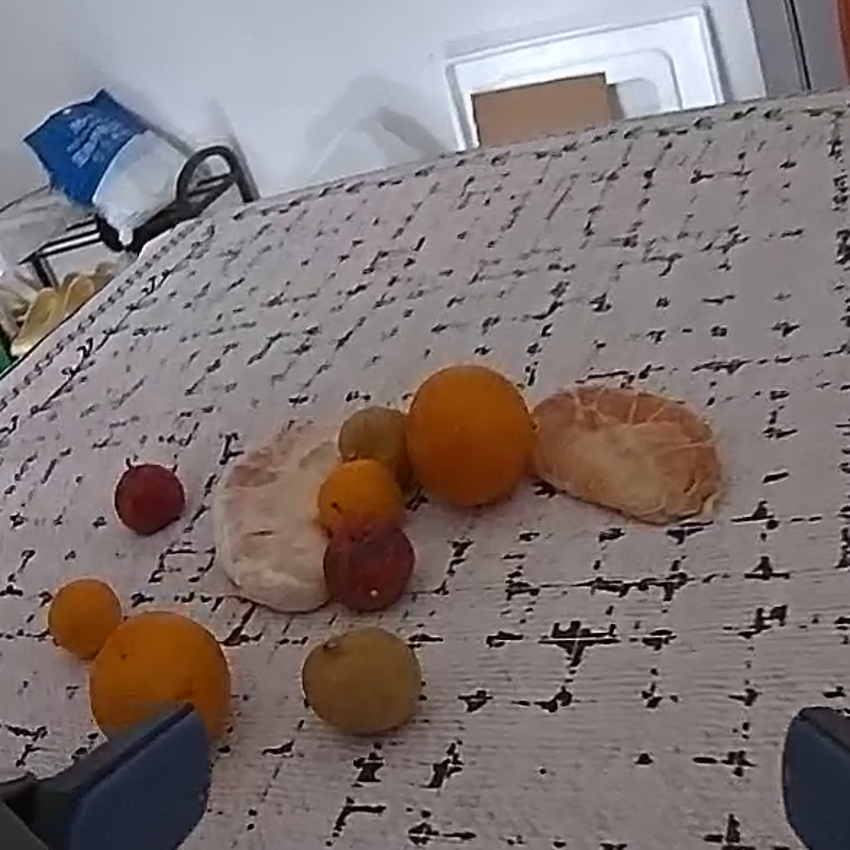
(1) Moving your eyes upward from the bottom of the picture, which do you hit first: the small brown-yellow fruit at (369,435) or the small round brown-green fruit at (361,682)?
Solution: the small round brown-green fruit
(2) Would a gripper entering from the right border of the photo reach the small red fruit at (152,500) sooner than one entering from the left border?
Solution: no
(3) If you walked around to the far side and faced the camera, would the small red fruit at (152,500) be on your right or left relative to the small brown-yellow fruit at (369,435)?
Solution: right
